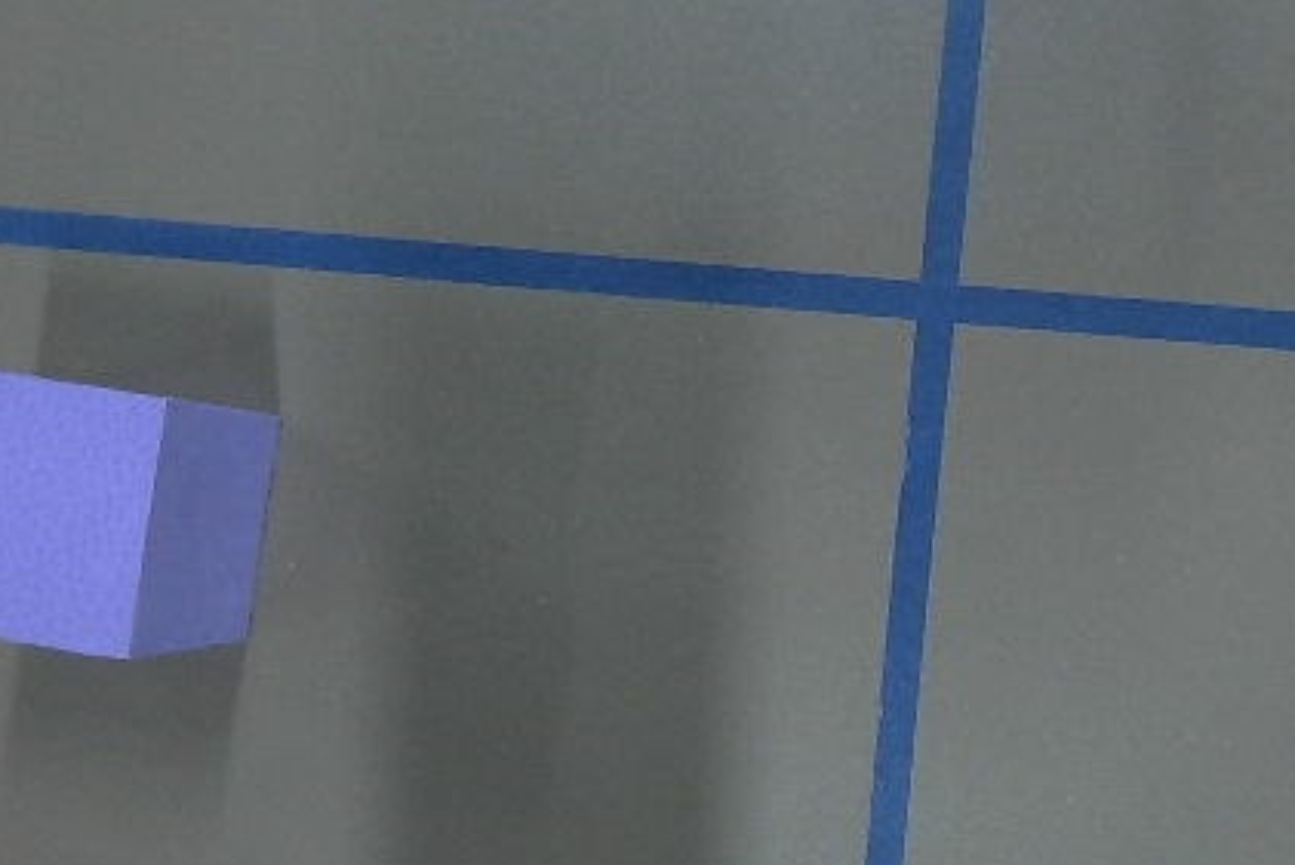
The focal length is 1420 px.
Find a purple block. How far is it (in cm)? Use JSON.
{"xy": [72, 515], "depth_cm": 32.2}
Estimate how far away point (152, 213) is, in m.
0.383
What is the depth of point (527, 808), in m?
0.379
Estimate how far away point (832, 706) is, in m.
0.375
